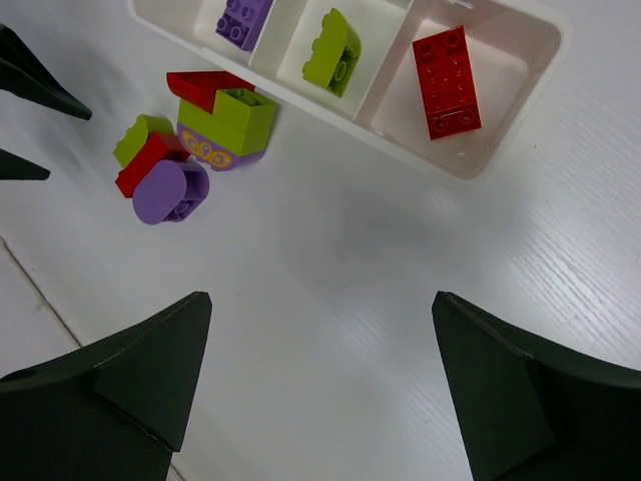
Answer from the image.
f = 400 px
With the smooth yellow-green brick at x=147, y=124 as the goal, is the required motion of the glossy red rectangular brick at x=444, y=67 to the left or to the right in the image?
Left.
The direction from the white plastic tray at x=517, y=39 to the smooth yellow-green brick at x=147, y=124 in the image: down or up?
Down.
If the purple studded brick at x=174, y=187 were picked up and set down at the white plastic tray at x=517, y=39, which way would it have moved across the image: left or right?
Right.
is the purple studded brick at x=174, y=187 down or up from the glossy red rectangular brick at x=444, y=67 in the photo? one word answer
Down.
